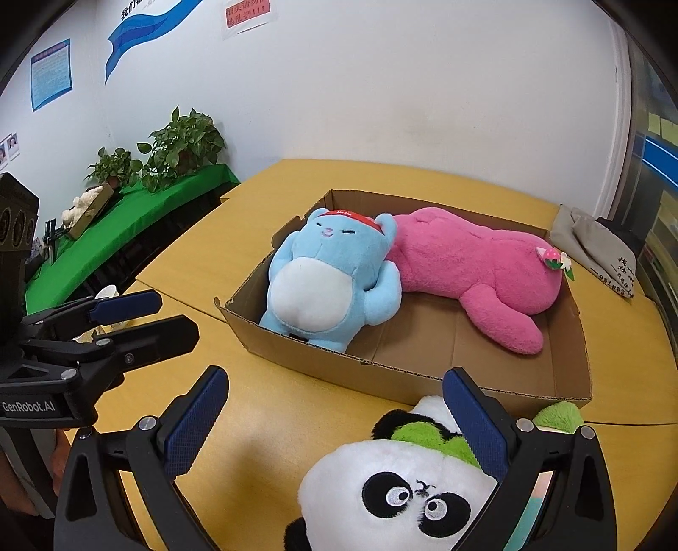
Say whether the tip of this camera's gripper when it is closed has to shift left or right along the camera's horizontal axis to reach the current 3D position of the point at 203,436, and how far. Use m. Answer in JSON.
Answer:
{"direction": "left", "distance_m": 0.051}

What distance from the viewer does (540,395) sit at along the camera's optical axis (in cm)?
24.1

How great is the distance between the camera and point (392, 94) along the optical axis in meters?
0.660

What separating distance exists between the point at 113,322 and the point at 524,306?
0.444 meters

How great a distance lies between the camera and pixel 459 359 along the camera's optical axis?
29.7cm

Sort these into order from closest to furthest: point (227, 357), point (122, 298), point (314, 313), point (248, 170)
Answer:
point (122, 298) → point (314, 313) → point (227, 357) → point (248, 170)

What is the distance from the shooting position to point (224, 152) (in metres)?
1.060

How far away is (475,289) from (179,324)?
0.332 meters

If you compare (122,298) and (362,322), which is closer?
(122,298)

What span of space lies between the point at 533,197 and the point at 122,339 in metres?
1.036

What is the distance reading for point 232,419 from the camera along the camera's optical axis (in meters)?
0.268

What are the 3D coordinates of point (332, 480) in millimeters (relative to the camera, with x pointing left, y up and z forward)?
(2, -134, 150)

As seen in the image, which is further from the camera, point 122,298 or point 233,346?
point 233,346

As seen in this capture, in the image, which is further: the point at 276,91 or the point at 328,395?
the point at 276,91

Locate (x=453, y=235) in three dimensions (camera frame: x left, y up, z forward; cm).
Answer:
(-15.7, 7.6, 31.5)

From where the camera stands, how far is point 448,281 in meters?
0.321

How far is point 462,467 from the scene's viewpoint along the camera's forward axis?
0.134m

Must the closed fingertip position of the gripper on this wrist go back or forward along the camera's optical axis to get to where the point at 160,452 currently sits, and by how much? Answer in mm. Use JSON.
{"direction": "back", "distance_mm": 73}

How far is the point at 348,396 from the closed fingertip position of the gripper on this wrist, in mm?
178

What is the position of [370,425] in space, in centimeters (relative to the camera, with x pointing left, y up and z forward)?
(-3.9, -14.6, 25.8)

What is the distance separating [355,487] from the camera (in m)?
0.138

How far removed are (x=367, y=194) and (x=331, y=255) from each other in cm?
23.5

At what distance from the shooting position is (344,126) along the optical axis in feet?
2.642

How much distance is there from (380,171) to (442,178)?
0.686ft

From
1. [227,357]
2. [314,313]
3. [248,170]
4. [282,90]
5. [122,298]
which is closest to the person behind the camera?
[122,298]

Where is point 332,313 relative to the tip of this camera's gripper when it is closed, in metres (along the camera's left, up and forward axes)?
(0.004, 0.015, 0.146)

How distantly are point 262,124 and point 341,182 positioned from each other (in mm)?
532
